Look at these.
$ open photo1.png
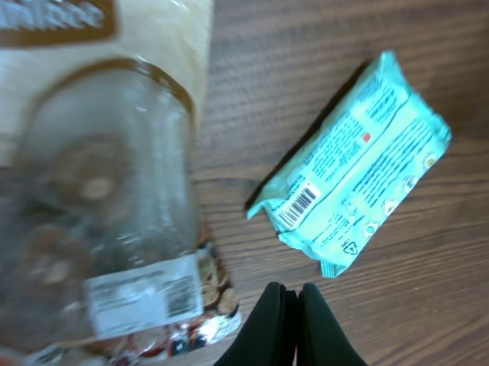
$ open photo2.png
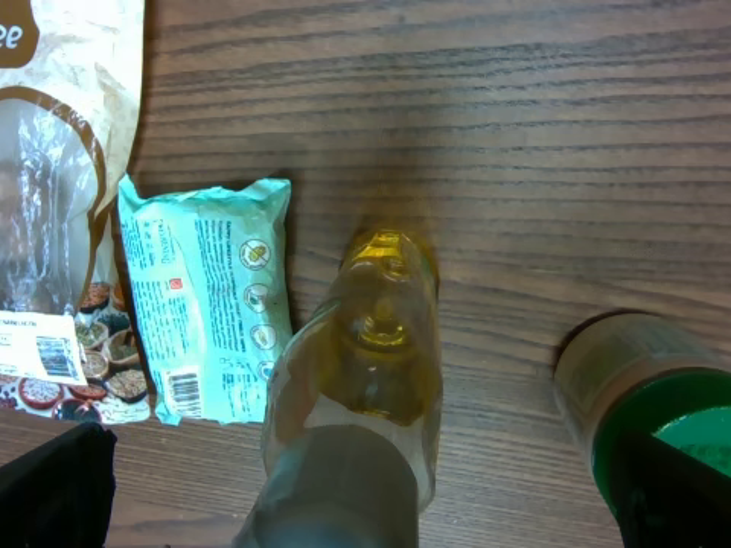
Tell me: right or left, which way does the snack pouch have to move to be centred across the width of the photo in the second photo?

right

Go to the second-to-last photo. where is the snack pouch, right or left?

right

